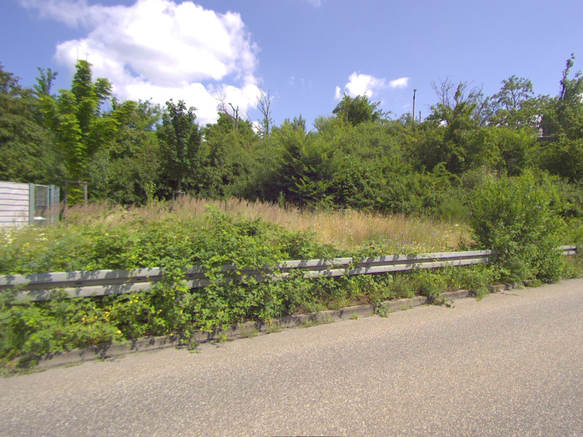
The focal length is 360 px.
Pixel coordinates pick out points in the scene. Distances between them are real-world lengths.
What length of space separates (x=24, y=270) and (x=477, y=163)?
22655mm

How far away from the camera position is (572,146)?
20.3 metres

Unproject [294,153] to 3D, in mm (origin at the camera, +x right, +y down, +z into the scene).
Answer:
(209, -3727, 21381)

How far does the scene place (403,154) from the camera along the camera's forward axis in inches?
994

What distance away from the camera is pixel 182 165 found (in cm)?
1726

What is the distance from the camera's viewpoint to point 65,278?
4313 mm

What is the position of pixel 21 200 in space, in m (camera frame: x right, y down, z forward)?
(-10.45, -0.67, 14.38)

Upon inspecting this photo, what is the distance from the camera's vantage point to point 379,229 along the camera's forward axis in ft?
39.7

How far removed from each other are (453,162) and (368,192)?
6.58 m

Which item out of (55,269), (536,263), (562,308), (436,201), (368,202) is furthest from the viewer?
(368,202)

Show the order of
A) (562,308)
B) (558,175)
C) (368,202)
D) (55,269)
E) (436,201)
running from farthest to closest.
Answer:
(558,175)
(368,202)
(436,201)
(562,308)
(55,269)

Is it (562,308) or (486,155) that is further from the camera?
(486,155)

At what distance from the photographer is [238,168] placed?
25073 millimetres

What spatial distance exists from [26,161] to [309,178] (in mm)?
22689

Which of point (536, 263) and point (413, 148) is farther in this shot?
point (413, 148)

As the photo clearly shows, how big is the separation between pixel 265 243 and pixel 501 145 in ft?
83.2

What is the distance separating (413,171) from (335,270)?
693 inches

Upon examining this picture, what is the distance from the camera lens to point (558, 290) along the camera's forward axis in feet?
25.5

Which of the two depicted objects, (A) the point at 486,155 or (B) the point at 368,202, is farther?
(A) the point at 486,155

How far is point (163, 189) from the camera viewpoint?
22.0 metres

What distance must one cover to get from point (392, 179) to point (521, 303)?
15147 mm

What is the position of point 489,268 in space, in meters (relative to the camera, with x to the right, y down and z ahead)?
(4.87, 1.18, 8.60)

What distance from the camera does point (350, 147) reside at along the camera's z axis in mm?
25362
